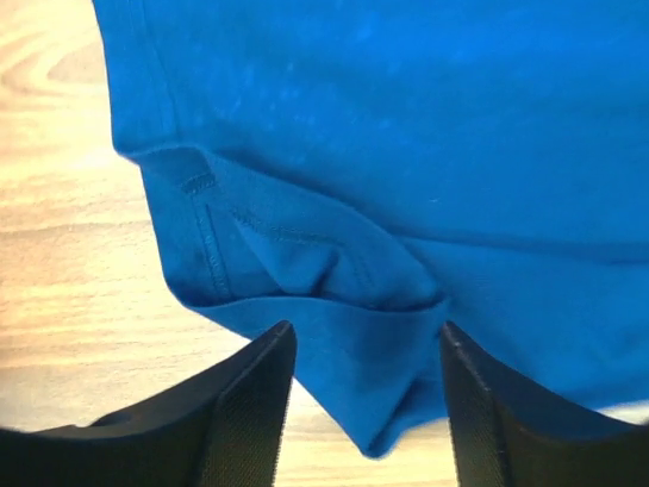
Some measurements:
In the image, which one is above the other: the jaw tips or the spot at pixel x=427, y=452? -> the jaw tips
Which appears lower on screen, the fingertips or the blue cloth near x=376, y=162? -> the fingertips
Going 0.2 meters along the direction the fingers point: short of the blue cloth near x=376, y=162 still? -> no
